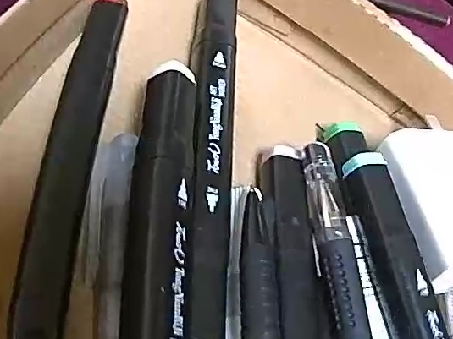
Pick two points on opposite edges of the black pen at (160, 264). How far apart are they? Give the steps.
Physical span ≈ 1.5 cm
Endpoints: (124, 263), (186, 266)
Apparent span = √((186 - 124)² + (266 - 263)²) = 62 px
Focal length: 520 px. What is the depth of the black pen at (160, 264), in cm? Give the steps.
Depth = focal length · physical span / apparent span = 520 · 1.5 / 62 = 12.6 cm
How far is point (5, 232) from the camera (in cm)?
13.0
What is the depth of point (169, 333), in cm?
11.9
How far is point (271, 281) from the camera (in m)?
0.142
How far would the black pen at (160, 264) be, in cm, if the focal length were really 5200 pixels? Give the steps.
Depth = focal length · physical span / apparent span = 5200 · 1.5 / 62 = 125.8 cm
